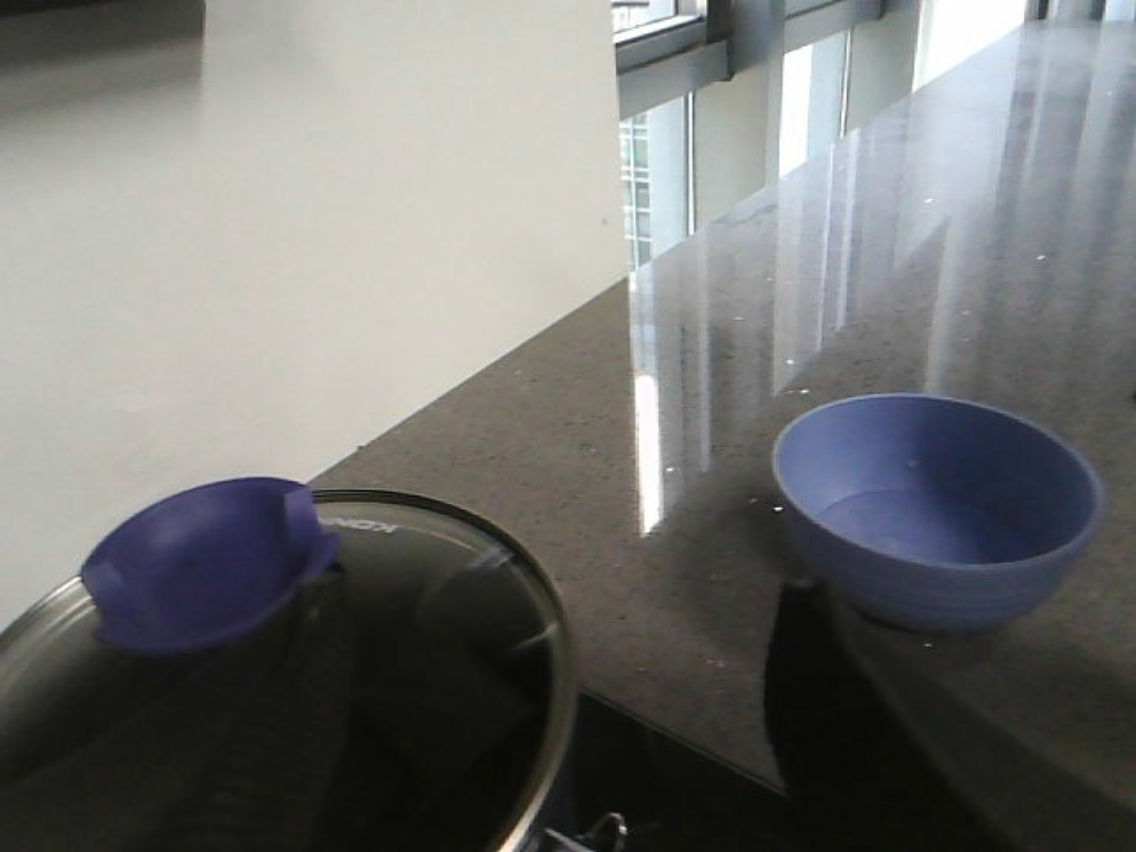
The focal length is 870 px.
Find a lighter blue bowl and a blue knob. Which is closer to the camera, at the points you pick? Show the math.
Lighter blue bowl: pixel (939, 508), depth ≈ 49.2 cm
Blue knob: pixel (205, 561), depth ≈ 23.5 cm
Comparison: 23.5 < 49.2
Closer: blue knob
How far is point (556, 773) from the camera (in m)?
0.225
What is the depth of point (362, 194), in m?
0.564
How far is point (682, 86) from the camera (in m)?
1.486
